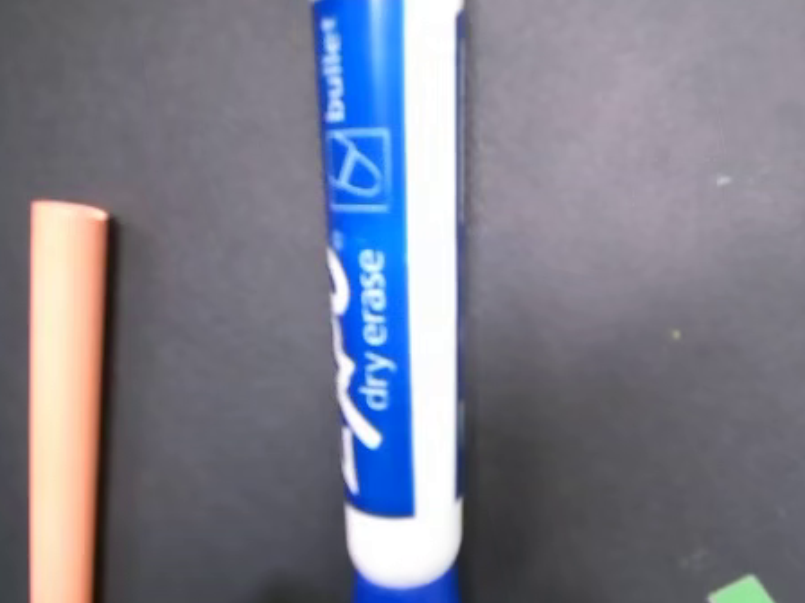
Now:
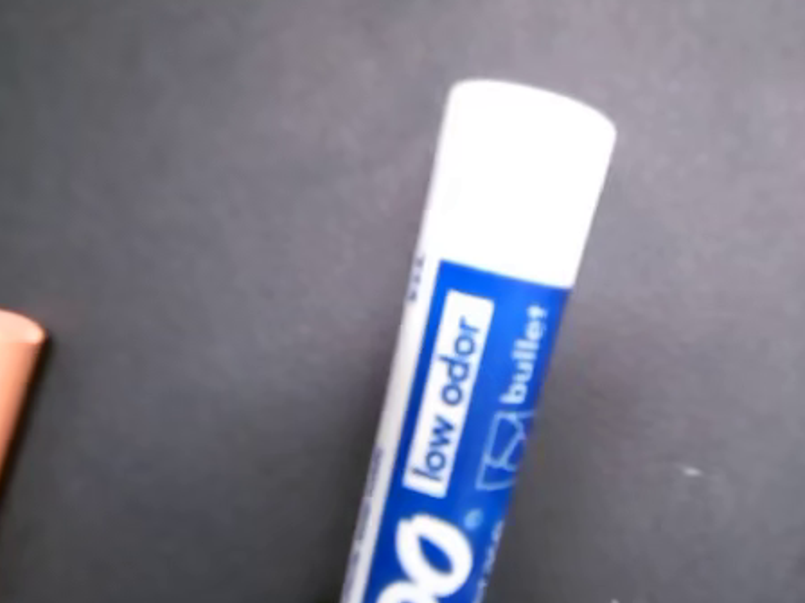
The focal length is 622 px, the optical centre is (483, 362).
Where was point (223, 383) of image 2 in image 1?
[273, 217]
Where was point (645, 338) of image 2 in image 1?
[651, 55]
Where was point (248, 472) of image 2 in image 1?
[315, 297]
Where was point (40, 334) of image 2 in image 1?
[105, 215]
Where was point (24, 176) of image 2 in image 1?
[57, 72]
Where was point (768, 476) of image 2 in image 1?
[798, 163]
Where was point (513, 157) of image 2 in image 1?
out of view
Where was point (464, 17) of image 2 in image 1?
out of view
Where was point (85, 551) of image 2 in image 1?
[191, 410]
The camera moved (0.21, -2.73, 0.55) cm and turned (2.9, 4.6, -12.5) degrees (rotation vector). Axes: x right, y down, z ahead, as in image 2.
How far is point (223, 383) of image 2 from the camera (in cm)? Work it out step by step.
Match in image 1: (273, 217)
Lens distortion: small
Corrected for the turn = (273, 217) rotated by (-2.9, -4.6, 12.5) degrees = (253, 198)
Shift in y = 198 − 383 = -185 px
Pixels from centre = 198 − 362 = -164 px
Depth = (focal length × move down − pixels from centre × move ahead) ÷ shift = (622 × (-2.73) − (-164) × 0.55) ÷ (-185) = (-1698.06 − (-90.2)) ÷ (-185) = -1607.86 ÷ (-185) = 8.7 cm
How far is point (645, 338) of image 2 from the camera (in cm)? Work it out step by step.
Match in image 1: (651, 55)
Lens distortion: small
Corrected for the turn = (651, 55) rotated by (-2.9, -4.6, 12.5) degrees = (652, 135)
Shift in y = 135 − 338 = -203 px
Pixels from centre = 135 − 362 = -227 px
Depth = (focal length × move down − pixels from centre × move ahead) ÷ shift = (622 × (-2.73) − (-227) × 0.55) ÷ (-203) = (-1698.06 − (-124.85)) ÷ (-203) = -1573.21 ÷ (-203) = 7.7 cm
